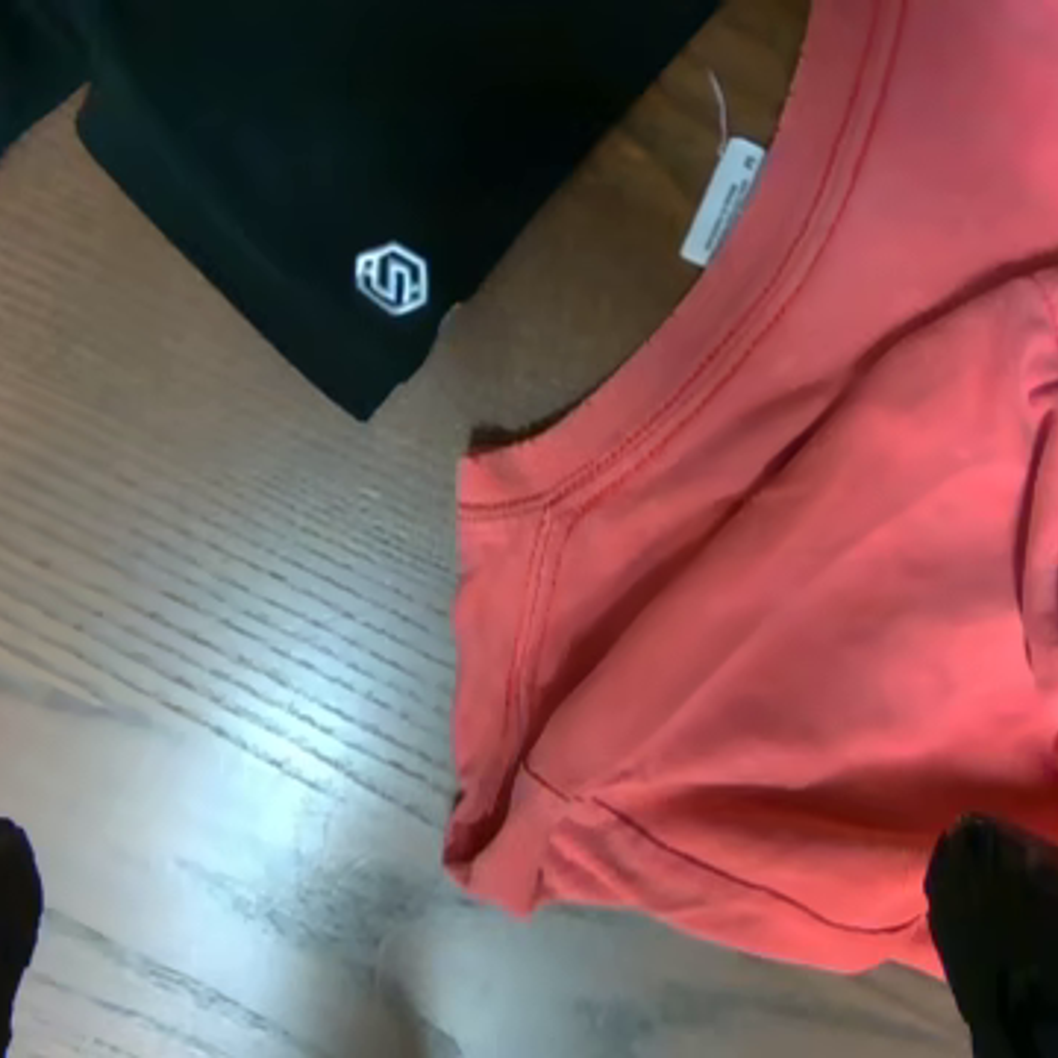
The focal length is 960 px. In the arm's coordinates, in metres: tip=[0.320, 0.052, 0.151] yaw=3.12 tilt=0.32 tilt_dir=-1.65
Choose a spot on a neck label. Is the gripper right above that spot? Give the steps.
Neck label: pixel (721, 201)
Where the gripper would land: (470, 575)
Gap right in the picture ≈ 0.063 m
Gap up in the picture ≈ 0.097 m
Picture right, in the arm's axes = (cos(yaw), sin(yaw)) = (cos(3.12), sin(3.12)) = (-1.000, 0.022)
Picture up, in the arm's axes = (-sin(yaw), cos(yaw)) = (-0.022, -1.000)
Move = gap right × picture right + gap up × picture up = 0.063 × (-1.000, 0.022) + 0.097 × (-0.022, -1.000) = (-0.065, -0.096) m
New position = tip + move = (0.320, 0.052) + (-0.065, -0.096) = (0.255, -0.044) m
Length of the move = √((-0.065)² + (-0.096)²) = 0.116 m
Lined up (within 0.02 m)? 0.116 ≥ 0.02, so no
